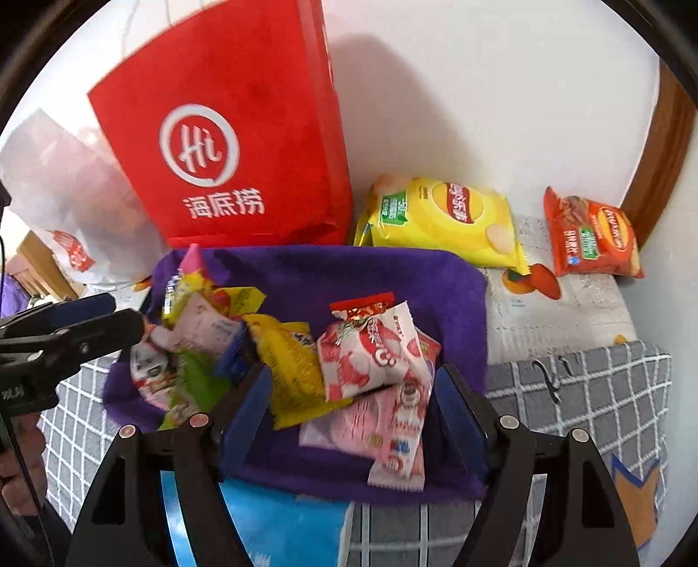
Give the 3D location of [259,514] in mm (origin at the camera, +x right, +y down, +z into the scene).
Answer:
(-53, 122, 106)

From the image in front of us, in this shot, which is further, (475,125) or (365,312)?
(475,125)

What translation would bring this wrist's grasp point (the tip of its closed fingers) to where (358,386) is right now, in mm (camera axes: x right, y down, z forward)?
(2, 21, 36)

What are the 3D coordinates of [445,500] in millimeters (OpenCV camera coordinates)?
(55, 124, 121)

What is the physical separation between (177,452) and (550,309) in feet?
1.044

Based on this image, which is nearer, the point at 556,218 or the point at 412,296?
the point at 412,296

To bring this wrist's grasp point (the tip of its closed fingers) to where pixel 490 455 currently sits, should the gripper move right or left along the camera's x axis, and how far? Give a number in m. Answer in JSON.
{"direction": "right", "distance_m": 0.037}

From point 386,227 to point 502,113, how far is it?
8.09 inches

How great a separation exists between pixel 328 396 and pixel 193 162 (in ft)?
0.737

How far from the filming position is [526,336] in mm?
218

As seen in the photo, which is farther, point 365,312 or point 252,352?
point 365,312

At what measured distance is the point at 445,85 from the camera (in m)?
0.212

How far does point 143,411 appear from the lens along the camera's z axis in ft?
0.590

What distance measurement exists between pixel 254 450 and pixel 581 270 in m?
0.401

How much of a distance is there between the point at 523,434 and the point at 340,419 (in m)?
0.134

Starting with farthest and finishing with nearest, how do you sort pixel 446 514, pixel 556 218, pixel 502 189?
pixel 502 189
pixel 556 218
pixel 446 514

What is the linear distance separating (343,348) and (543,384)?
0.178 metres

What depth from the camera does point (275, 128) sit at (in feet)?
0.527

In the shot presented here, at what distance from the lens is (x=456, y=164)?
0.289 m

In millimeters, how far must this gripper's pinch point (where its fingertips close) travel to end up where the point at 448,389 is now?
49

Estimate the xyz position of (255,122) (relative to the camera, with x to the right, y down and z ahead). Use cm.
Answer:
(-7.3, -12.8, 15.6)

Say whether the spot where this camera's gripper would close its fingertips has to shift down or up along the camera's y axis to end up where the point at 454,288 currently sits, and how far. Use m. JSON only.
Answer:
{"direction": "up", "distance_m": 0.043}

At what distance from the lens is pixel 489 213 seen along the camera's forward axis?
26.1cm

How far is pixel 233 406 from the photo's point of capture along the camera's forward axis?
7.8 centimetres

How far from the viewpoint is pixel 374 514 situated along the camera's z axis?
14.7 cm

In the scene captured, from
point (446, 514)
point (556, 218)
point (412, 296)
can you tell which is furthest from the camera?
point (556, 218)

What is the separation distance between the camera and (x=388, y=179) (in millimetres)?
293
